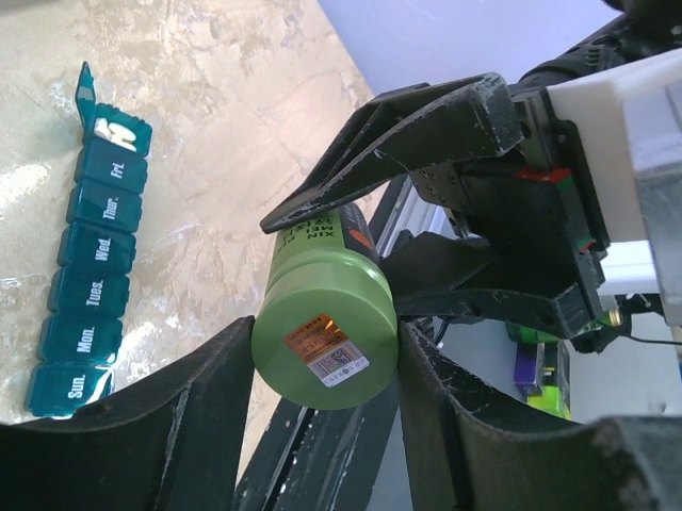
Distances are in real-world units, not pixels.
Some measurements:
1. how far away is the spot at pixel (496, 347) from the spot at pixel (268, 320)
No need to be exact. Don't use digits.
sixty-nine centimetres
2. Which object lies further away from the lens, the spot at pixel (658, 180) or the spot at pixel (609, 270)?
the spot at pixel (609, 270)
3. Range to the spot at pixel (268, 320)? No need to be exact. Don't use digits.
thirteen centimetres
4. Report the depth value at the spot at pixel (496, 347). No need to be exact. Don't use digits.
seventy-five centimetres
